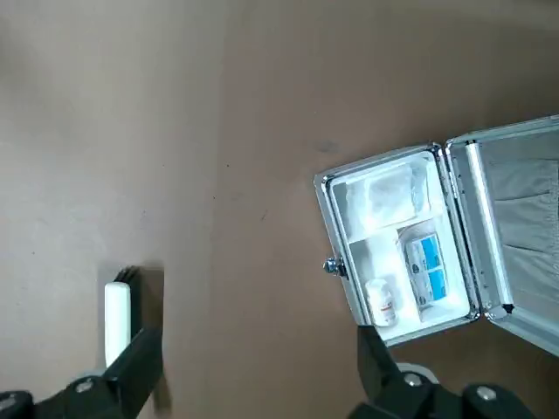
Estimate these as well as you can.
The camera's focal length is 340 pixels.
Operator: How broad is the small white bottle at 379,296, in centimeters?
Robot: Around 3.6 cm.
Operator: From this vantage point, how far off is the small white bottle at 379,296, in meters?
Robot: Around 0.464 m.
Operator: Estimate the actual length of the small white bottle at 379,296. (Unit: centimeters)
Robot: Around 6.6 cm.
